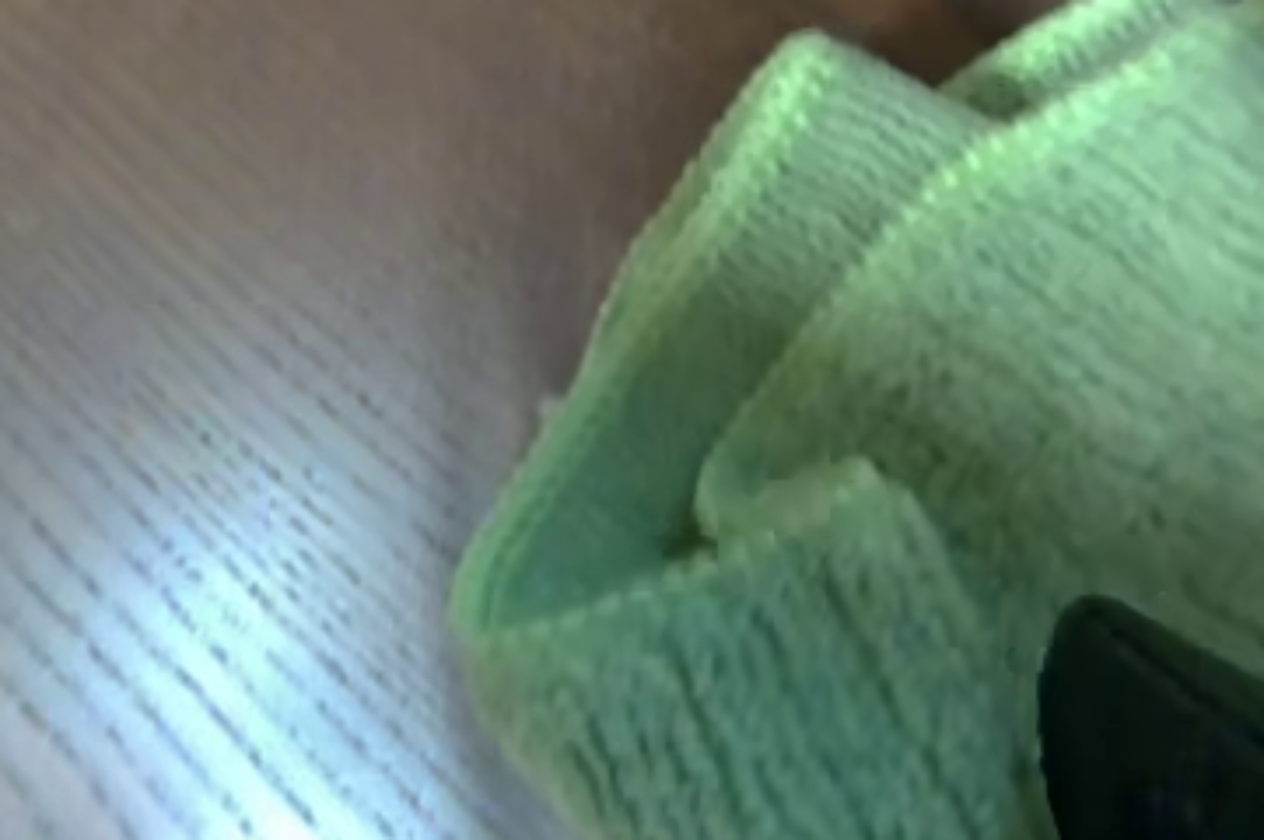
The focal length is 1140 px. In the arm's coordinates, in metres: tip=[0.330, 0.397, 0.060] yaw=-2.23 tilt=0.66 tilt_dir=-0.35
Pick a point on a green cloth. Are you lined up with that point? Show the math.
Green cloth: at (1129, 320)
Spot straight below the gripper: (504, 665)
Offset right in the picture ≈ 0.061 m
Offset up in the picture ≈ 0.032 m
Picture right, in the arm's axes = (cos(yaw), sin(yaw)) = (cos(-2.23), sin(-2.23)) = (-0.612, -0.790)
Picture up, in the arm's axes = (-sin(yaw), cos(yaw)) = (0.790, -0.612)
Move = offset right × picture right + offset up × picture up = 0.061 × (-0.612, -0.790) + 0.032 × (0.790, -0.612) = (-0.012, -0.068) m
Target = tip + move = (0.330, 0.397) + (-0.012, -0.068) = (0.318, 0.329) m
Length of the move = √((-0.012)² + (-0.068)²) = 0.069 m
Lined up (within 0.02 m)? 0.069 ≥ 0.02, so no
